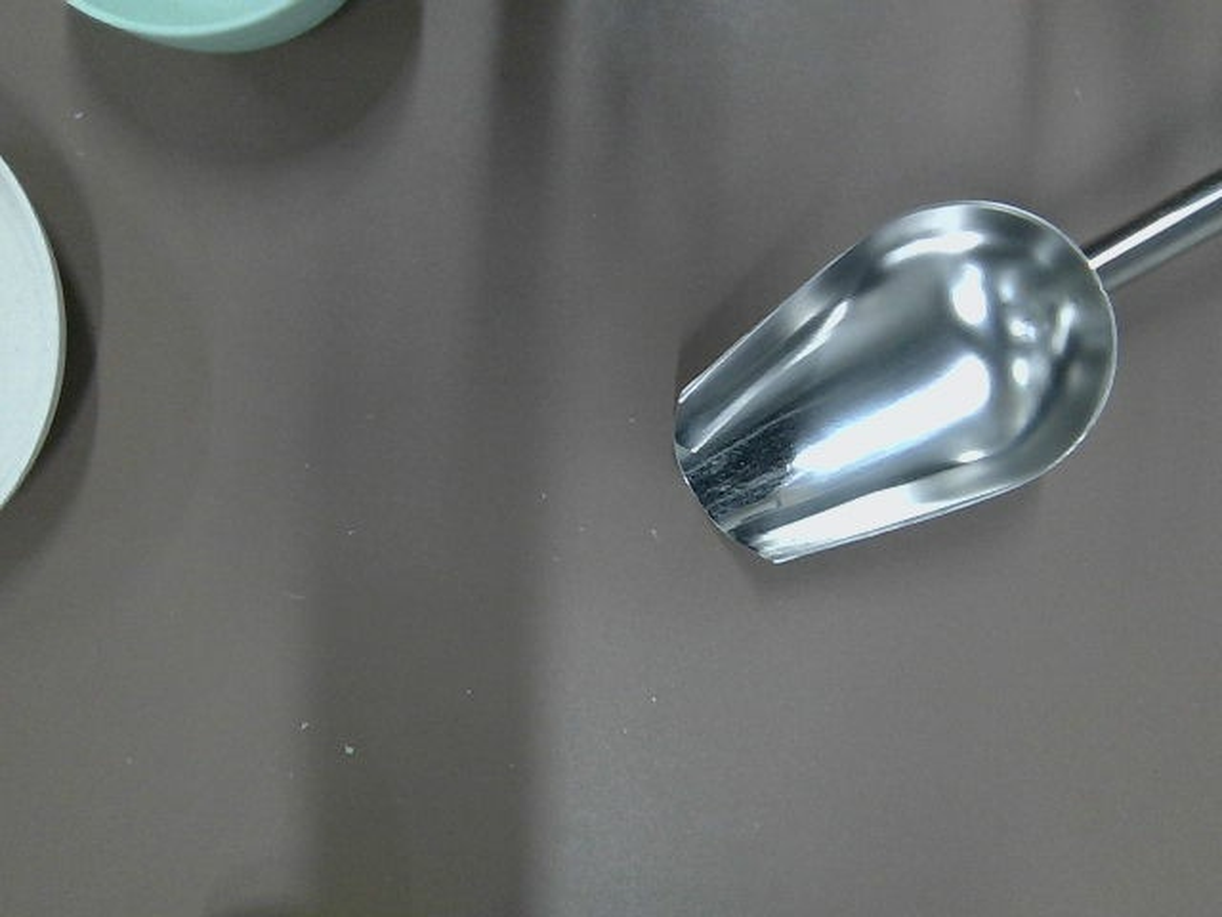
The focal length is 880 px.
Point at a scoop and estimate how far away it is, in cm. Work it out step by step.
Location: (898, 383)
Edge pixels: (912, 215), (1011, 487)
Size in the image = sqrt((1011 - 912)^2 + (487 - 215)^2) = 289 px
Actual size ≈ 9.5 cm
Depth = focal length * actual size / size in the image = 880 * 9.5 / 289 = 28.9 cm
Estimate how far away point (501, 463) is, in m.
0.330
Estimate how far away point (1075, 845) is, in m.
0.327
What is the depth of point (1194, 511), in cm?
32.2
